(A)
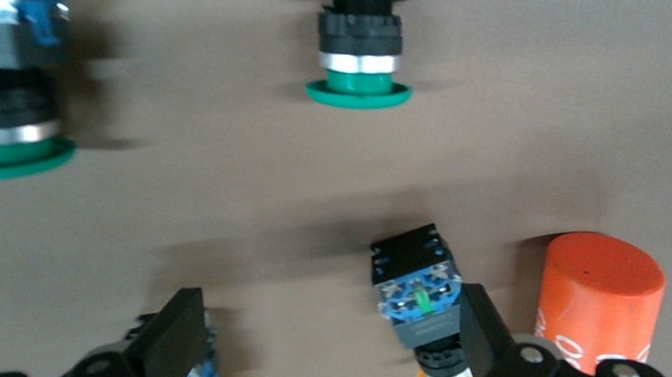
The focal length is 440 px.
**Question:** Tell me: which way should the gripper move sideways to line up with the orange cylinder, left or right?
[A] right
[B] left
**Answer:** A

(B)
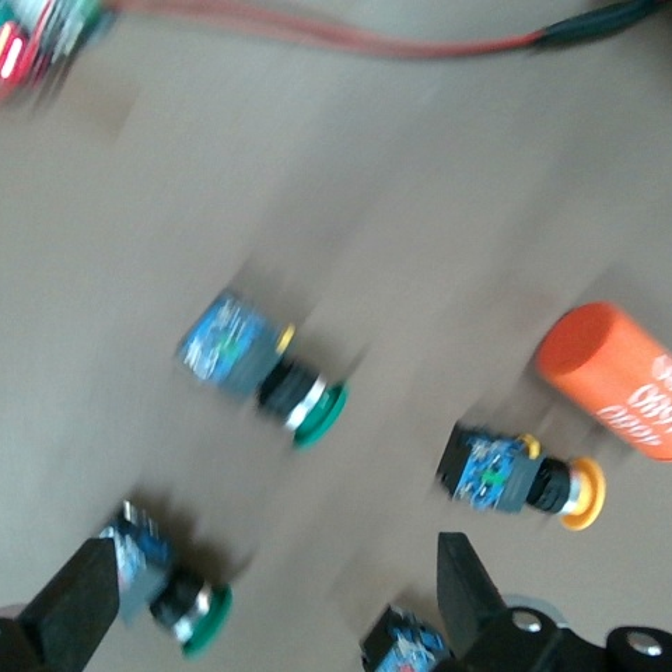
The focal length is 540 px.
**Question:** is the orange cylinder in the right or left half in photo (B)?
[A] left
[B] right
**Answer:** B

